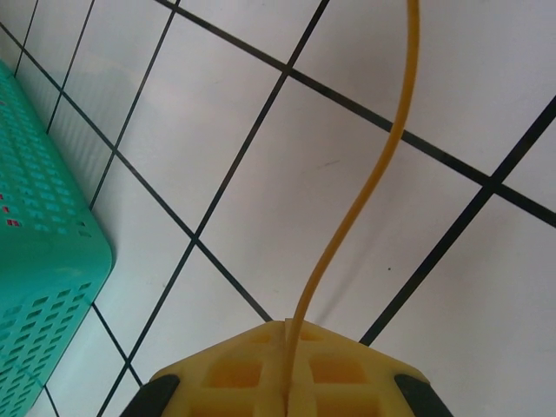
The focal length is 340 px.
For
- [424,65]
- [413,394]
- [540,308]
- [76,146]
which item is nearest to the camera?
[413,394]

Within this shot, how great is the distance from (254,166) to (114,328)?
5.97 inches

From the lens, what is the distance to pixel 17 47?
1.100 feet

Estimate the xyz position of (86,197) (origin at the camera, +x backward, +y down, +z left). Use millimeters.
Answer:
(-253, -11, 142)

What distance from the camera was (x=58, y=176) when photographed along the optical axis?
0.798ft

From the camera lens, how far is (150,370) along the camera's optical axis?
20.5 cm

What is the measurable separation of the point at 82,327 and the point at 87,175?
11.2 cm

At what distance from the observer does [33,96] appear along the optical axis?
1.023ft

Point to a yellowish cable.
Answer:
(356, 209)

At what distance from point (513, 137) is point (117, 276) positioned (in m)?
0.228

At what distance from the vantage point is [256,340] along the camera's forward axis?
7.8 cm

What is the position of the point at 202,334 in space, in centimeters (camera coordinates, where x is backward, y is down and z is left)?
(-18.3, 6.6, 4.0)

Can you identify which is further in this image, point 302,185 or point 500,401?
point 302,185

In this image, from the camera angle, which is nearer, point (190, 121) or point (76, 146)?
point (190, 121)

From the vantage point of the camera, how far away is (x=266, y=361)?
69mm

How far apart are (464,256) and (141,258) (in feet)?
0.588

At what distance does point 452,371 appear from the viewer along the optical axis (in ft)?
0.387

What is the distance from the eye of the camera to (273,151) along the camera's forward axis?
6.44 inches
